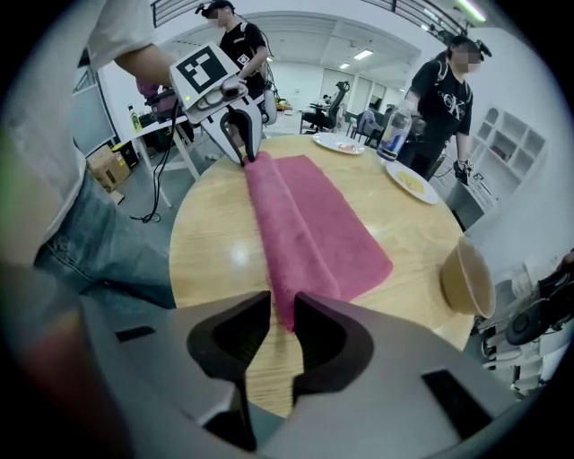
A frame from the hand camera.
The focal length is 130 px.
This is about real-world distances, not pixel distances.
The vector from the spot at (306,272) to the spot at (377,125) has a length of 2.18 meters.
The vector from the spot at (293,347) to the spot at (308,211) has a length of 0.15 meters.
The vector from the spot at (404,217) to the spot at (306,203) has a length of 0.17 meters.
Out of the spot at (306,272) and the spot at (306,203), closest to the camera is the spot at (306,272).
The range from the camera to the spot at (404,217) is 0.19 meters.
Checking the spot at (237,281) against the spot at (377,125), the one with less depth is the spot at (237,281).
